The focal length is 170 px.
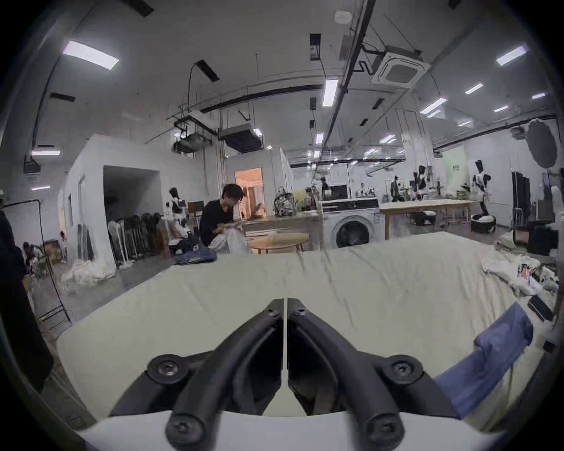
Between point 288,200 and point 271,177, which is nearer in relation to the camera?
point 288,200

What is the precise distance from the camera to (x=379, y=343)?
10.98 inches

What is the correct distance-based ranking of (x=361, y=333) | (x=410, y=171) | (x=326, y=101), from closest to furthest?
(x=361, y=333) → (x=326, y=101) → (x=410, y=171)

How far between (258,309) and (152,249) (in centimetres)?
482.2

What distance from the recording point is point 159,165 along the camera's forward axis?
394.3cm

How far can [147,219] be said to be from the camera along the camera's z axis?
11.961 feet

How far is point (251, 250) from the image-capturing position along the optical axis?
180.9 centimetres

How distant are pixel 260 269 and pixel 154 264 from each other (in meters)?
3.27

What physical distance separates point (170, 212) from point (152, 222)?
1048mm

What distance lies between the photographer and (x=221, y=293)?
0.59 m

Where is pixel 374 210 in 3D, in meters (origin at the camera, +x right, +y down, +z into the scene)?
(0.885, -0.153, 1.455)

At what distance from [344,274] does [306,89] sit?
441.7cm

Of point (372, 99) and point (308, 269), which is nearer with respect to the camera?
point (308, 269)

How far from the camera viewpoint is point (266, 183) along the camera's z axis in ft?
21.20

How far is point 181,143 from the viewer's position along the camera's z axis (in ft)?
15.25

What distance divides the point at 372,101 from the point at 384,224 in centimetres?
758.8

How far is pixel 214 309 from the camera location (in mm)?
482

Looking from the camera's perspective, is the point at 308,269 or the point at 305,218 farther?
the point at 305,218

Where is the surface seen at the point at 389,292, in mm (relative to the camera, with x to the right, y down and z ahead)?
(361, 222, 460)

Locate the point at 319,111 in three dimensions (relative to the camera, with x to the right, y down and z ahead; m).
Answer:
(1.771, -5.465, 6.634)

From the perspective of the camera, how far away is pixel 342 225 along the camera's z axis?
5.039ft

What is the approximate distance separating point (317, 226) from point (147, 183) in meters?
5.31

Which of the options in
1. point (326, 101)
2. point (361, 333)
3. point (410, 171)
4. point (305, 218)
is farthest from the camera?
point (410, 171)
